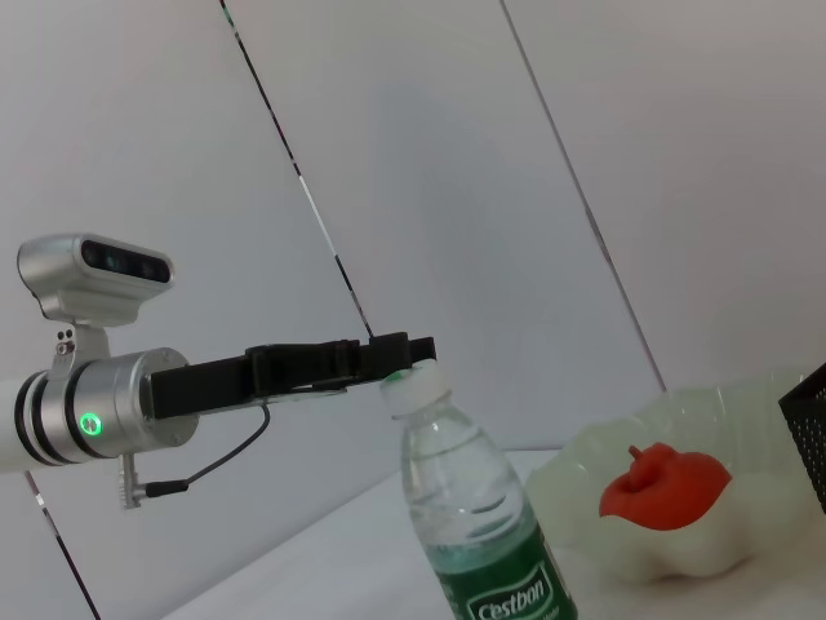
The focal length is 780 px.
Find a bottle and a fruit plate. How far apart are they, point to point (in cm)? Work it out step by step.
Bottle: at (471, 513), depth ≈ 38.1 cm
Fruit plate: at (732, 423), depth ≈ 55.0 cm
Gap in the image plane ≈ 19.3 cm
Depth gap = 55.0 − 38.1 = 16.9 cm
Total distance = √(gap in the image plane² + depth gap²) = √(19.3² + 16.9²) = 25.7 cm
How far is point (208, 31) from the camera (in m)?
0.938
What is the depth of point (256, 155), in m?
0.953
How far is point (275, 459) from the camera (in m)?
0.933
